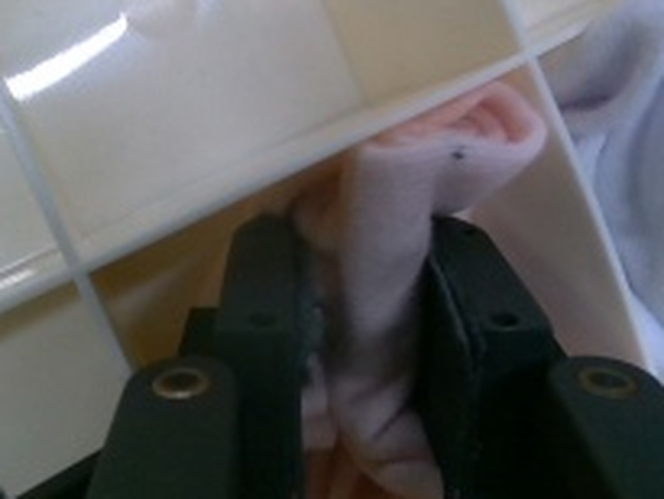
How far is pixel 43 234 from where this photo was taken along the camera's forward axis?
110 mm

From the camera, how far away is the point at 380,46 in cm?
11.8

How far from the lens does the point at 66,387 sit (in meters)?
0.113

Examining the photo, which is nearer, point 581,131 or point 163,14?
point 581,131

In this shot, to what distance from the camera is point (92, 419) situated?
0.376 ft

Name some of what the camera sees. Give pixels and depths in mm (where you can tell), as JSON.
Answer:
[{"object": "pale pink cloth", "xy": [396, 325]}, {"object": "cream divided box", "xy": [137, 82], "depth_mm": 113}]

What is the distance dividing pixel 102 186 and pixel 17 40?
0.026 metres

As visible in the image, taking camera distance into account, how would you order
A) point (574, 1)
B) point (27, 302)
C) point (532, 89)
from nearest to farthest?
point (532, 89)
point (27, 302)
point (574, 1)

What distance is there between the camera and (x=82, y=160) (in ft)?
0.364

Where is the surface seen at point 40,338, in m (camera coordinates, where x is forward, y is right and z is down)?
(0.111, -0.047, 0.014)

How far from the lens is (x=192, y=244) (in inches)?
4.59

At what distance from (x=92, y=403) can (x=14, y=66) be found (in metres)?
0.056

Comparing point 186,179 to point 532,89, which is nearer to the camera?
point 532,89

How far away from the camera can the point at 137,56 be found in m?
0.113

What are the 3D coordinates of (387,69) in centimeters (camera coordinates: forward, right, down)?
(12.0, 0.9, -3.1)

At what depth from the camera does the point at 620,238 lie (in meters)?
0.097

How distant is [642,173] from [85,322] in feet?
0.283
